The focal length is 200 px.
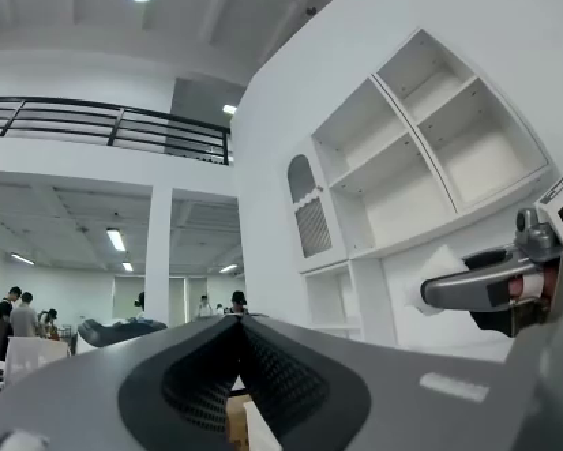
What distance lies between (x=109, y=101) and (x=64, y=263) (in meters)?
4.674

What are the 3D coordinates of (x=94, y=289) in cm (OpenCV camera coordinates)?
(-501.9, 185.9, 404.7)

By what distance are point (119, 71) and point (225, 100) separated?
7.793ft

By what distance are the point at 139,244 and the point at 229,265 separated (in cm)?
274.5

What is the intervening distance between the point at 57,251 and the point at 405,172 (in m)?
6.244

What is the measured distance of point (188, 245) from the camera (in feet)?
13.747

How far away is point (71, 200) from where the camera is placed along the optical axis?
187.4cm

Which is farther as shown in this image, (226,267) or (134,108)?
(226,267)

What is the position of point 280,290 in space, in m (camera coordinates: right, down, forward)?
(-0.001, 0.494, 1.523)

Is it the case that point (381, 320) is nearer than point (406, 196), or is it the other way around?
point (381, 320)

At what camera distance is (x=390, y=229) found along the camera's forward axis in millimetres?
899

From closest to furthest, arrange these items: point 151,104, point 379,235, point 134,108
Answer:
point 379,235 → point 134,108 → point 151,104

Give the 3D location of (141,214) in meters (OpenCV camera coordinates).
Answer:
(-2.105, -0.161, 2.623)

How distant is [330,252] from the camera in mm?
847

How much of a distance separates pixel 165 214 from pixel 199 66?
10.344ft

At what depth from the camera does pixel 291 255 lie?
146.4cm

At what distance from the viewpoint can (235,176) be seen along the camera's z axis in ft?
7.916

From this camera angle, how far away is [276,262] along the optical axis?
1.606 metres

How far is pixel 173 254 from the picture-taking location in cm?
447.2

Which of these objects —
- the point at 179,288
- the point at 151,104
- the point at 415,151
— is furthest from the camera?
the point at 179,288

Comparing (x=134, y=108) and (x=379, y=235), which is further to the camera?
(x=134, y=108)

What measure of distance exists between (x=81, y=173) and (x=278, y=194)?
1909 millimetres

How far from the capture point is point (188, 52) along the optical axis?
9.660 feet
